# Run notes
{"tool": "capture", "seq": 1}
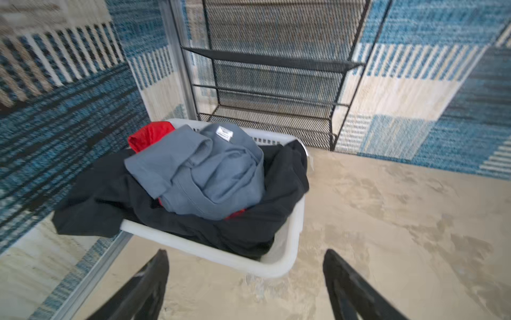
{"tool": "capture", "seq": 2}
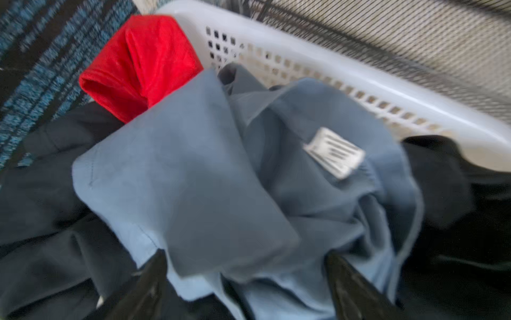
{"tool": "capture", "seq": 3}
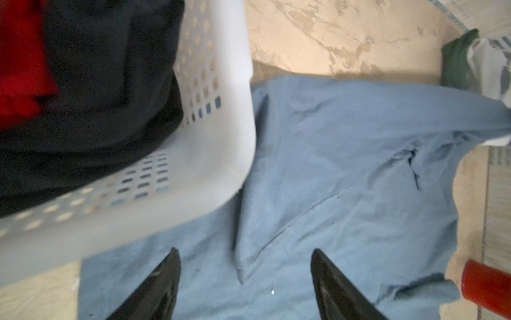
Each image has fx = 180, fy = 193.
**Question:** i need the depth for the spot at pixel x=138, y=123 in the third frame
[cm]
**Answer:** ~9.8 centimetres

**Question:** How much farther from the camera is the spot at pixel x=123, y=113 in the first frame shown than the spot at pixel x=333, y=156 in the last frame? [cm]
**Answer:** 10.0 centimetres

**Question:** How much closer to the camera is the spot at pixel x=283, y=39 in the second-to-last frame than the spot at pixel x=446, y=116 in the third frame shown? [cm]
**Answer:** 16.9 centimetres

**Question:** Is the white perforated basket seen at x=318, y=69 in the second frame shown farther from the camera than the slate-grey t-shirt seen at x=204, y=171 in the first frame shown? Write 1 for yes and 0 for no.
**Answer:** 0

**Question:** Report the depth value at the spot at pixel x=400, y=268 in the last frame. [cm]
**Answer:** ~33.5 centimetres

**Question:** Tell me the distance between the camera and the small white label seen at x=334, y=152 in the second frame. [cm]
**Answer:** ~9.2 centimetres

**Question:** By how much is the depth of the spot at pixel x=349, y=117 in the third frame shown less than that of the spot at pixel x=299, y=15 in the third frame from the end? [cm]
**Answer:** 9.9 centimetres

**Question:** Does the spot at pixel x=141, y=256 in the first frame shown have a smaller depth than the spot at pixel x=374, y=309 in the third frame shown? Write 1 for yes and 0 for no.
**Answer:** 0

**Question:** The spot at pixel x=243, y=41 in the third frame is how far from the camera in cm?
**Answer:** ~9.9 centimetres

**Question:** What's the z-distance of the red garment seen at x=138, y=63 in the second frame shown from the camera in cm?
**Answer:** ~17.8 centimetres

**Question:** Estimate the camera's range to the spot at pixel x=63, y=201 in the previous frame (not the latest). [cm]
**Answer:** ~14.0 centimetres

